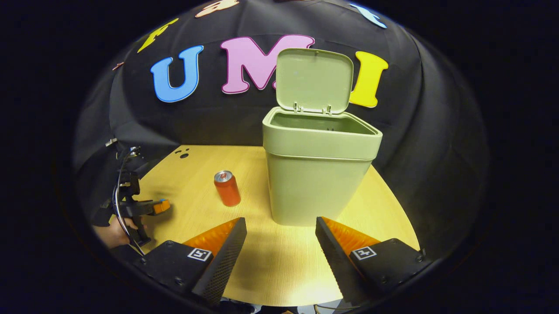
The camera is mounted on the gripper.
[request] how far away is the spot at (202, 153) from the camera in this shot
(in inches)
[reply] Looks like 26.2 inches.
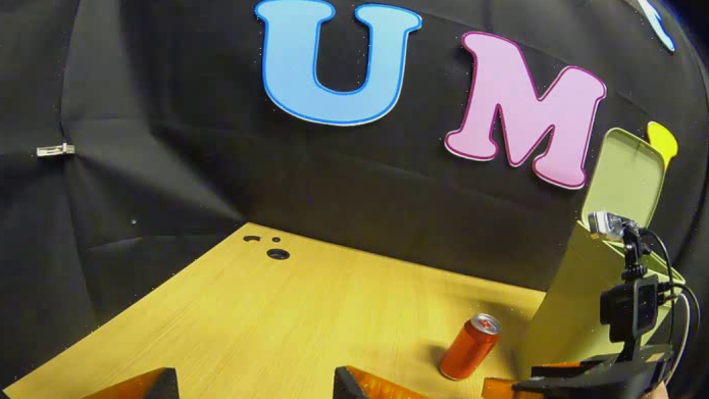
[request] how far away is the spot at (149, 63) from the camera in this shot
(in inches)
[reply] Looks like 25.0 inches.
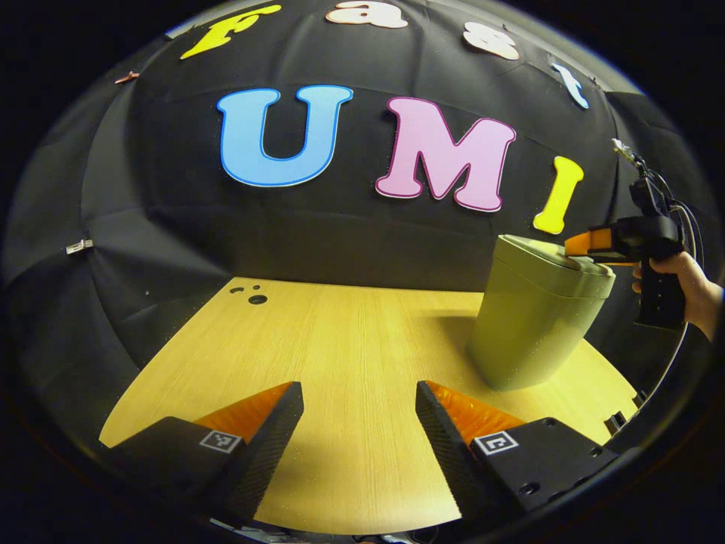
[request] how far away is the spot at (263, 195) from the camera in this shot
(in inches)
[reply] Looks like 21.7 inches.
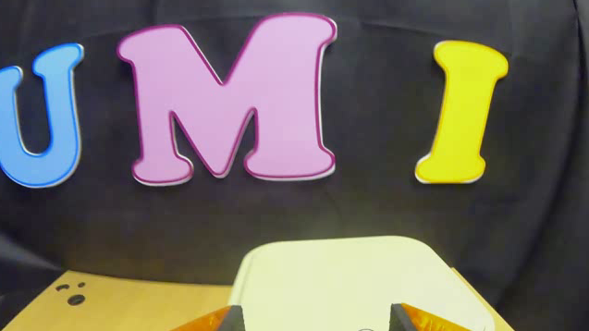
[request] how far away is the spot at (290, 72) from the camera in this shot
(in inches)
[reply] Looks like 16.7 inches.
